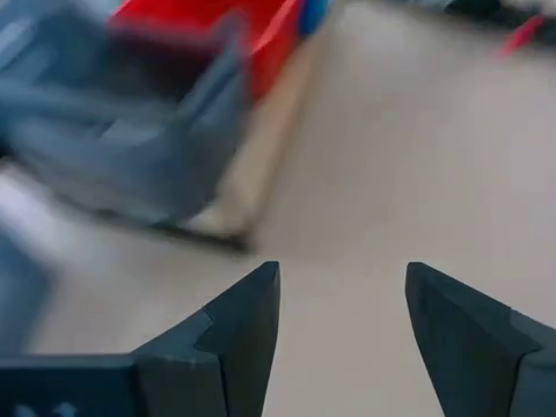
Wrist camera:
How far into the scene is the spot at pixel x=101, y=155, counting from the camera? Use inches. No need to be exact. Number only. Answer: 11
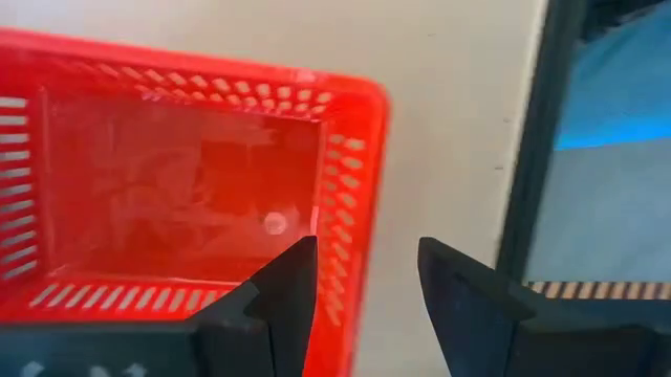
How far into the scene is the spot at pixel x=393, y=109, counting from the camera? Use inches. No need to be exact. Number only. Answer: 8
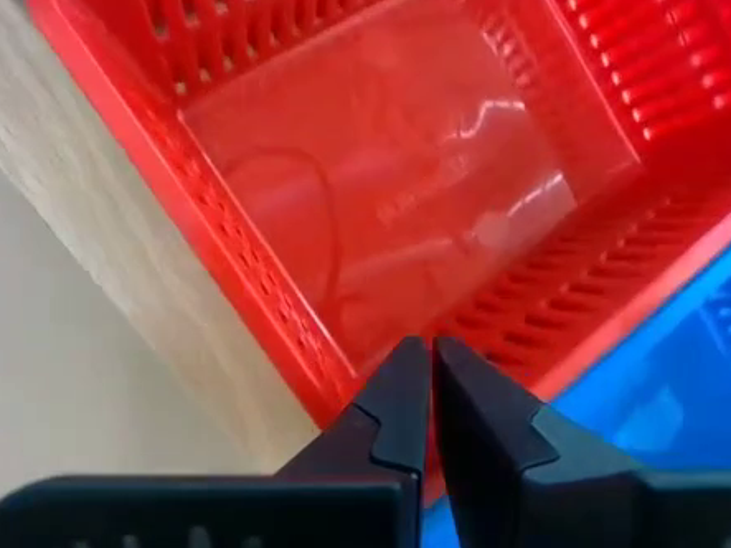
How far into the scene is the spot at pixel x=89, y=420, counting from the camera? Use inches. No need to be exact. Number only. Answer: 7
